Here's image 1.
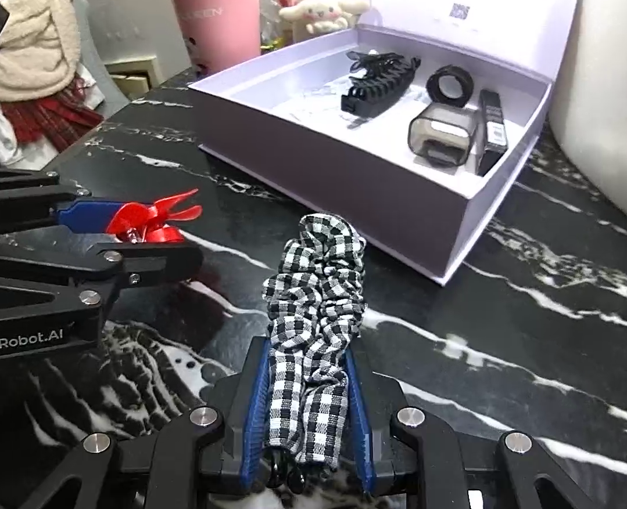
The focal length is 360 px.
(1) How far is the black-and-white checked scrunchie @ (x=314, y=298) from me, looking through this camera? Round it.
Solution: 12 cm
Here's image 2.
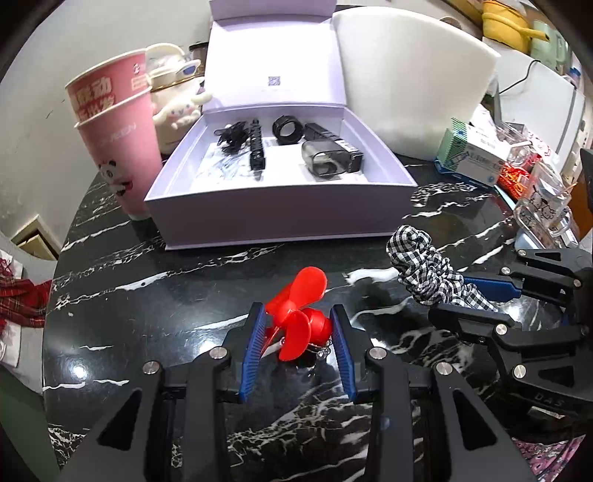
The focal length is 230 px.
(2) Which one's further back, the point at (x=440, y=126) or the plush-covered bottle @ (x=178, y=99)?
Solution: The point at (x=440, y=126)
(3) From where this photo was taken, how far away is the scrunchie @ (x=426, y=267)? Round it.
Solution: 12 cm
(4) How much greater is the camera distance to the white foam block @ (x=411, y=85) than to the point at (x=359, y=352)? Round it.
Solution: 16 cm
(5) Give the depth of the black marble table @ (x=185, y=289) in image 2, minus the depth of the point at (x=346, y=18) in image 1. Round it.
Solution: -16 cm
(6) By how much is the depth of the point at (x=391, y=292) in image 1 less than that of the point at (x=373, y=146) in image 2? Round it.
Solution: 5 cm
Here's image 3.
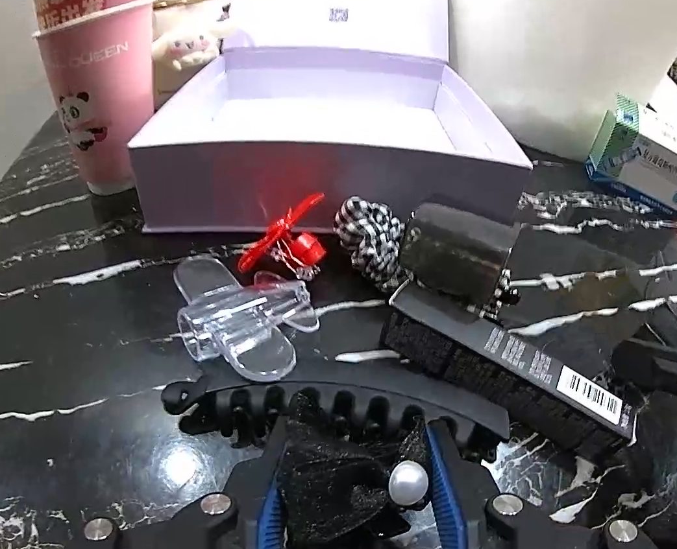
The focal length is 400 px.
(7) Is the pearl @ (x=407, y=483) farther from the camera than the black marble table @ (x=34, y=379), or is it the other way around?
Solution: The black marble table
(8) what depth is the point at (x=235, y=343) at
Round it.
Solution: 14 cm
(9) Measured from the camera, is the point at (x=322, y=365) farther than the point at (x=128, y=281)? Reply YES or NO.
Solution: NO
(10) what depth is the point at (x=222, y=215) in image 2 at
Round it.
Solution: 17 cm
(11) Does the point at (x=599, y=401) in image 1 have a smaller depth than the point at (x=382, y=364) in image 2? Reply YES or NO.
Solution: NO
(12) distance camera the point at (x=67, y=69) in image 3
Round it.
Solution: 18 cm
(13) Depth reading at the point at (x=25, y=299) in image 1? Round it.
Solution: 8 cm
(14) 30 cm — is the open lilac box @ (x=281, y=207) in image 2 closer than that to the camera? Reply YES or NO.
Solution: YES
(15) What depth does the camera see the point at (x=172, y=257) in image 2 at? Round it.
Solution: 18 cm
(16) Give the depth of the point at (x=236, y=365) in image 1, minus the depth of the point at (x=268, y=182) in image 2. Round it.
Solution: -9 cm
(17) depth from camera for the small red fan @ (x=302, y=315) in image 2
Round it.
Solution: 10 cm
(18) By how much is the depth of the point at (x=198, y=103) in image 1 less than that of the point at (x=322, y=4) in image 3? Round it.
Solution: 9 cm
